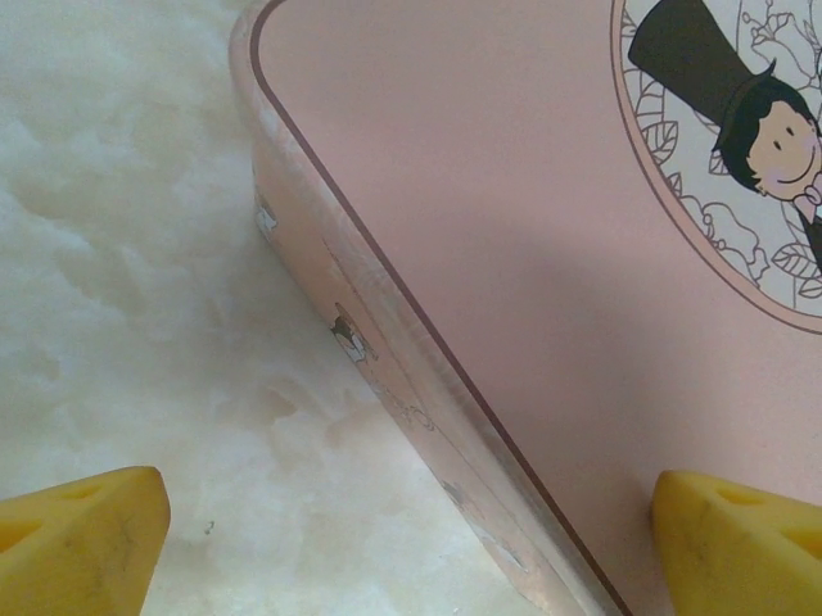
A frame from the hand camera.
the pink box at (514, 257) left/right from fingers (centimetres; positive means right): 2.0
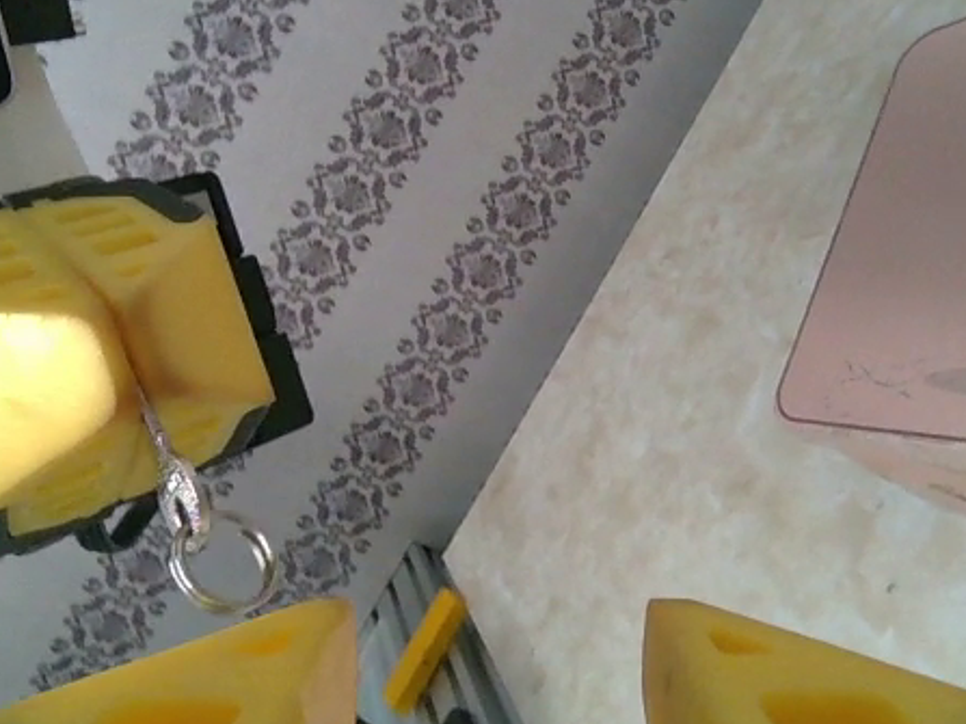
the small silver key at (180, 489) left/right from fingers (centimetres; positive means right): -4.9
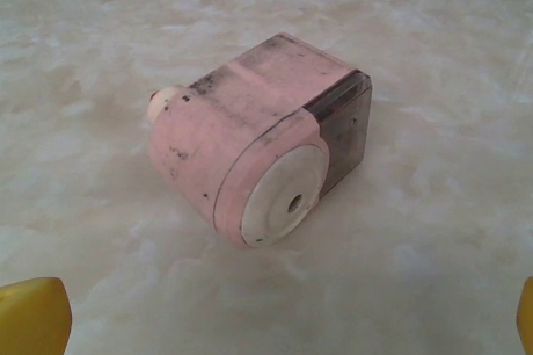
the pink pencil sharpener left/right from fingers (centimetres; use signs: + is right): -1.3
